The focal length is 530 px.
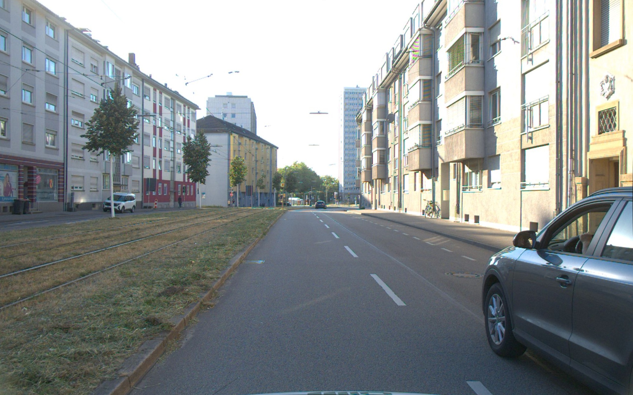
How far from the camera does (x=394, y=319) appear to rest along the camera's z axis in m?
6.56

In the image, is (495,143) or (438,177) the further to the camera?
(438,177)

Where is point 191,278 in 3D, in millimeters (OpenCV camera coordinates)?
(-2019, 1254, 8253)

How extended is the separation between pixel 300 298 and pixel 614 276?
521 cm

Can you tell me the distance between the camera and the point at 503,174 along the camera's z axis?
21.9 m

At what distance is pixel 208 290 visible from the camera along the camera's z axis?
7891mm

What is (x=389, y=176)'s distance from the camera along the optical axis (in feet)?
167

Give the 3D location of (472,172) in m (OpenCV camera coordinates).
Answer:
(7.59, -1.04, 26.73)

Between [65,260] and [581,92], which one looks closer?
[65,260]

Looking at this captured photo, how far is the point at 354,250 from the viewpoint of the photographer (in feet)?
49.4

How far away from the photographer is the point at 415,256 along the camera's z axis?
43.9ft

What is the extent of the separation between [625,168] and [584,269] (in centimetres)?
1196

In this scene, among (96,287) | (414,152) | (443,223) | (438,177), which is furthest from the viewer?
(414,152)

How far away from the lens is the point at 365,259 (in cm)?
1269

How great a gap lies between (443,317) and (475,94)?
19.2 m

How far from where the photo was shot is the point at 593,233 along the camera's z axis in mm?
4117

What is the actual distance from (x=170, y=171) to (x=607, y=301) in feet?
251

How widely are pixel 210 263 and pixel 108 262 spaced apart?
2.62 metres

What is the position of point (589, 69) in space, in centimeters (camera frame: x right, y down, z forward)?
(792, -353, 1573)

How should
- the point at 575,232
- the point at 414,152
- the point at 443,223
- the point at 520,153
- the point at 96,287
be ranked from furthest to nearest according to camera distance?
the point at 414,152 > the point at 443,223 > the point at 520,153 > the point at 96,287 > the point at 575,232

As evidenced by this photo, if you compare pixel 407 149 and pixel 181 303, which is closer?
pixel 181 303

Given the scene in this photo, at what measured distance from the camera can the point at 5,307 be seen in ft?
23.2

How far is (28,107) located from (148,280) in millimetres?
38014
